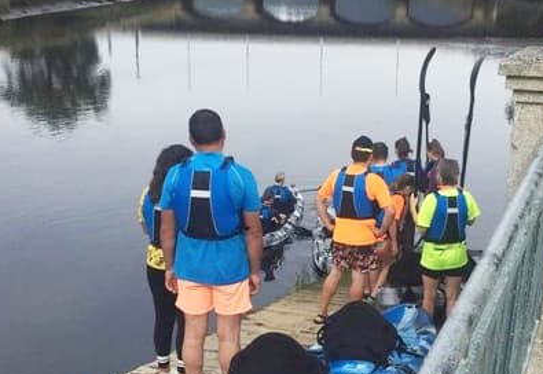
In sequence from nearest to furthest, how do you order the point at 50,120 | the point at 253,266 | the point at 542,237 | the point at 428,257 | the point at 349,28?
the point at 542,237
the point at 253,266
the point at 428,257
the point at 50,120
the point at 349,28

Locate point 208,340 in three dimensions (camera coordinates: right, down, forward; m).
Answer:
(-0.58, 1.41, 7.46)

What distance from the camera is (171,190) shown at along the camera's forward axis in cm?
473

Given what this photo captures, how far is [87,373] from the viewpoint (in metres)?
9.61

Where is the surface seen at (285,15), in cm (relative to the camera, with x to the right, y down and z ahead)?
(83, -1026, 4802)

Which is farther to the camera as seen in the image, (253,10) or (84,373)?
(253,10)

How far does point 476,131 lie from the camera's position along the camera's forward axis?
1996 cm

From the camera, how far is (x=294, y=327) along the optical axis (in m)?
8.00

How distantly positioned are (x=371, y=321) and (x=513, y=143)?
1890 mm

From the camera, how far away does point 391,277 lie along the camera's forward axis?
8587 mm

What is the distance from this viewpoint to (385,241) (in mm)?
7551

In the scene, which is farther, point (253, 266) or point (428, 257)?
point (428, 257)

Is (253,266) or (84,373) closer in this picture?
(253,266)

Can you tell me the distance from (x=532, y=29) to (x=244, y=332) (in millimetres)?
34872

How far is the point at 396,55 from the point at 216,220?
29.7m

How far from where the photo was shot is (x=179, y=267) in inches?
194

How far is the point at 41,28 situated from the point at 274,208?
3004 cm

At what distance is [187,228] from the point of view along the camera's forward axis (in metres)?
4.77

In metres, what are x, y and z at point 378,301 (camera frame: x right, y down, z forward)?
(1.10, 1.17, 8.23)

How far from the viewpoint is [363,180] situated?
6.87 m

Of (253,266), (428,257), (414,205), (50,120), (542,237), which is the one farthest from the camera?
(50,120)

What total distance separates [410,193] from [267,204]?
15.9ft

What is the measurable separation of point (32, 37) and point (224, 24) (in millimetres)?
11172
